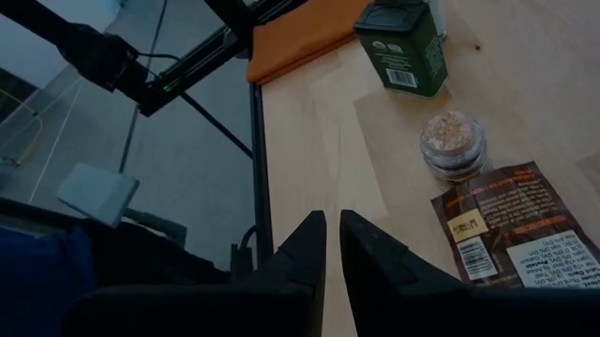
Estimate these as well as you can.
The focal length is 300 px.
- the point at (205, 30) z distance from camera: 101.3 in.
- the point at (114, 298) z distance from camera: 1.4 in.
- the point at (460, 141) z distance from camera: 7.4 in.
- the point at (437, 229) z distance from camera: 9.0 in.
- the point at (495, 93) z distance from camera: 9.8 in.
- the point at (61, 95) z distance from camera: 168.0 in.
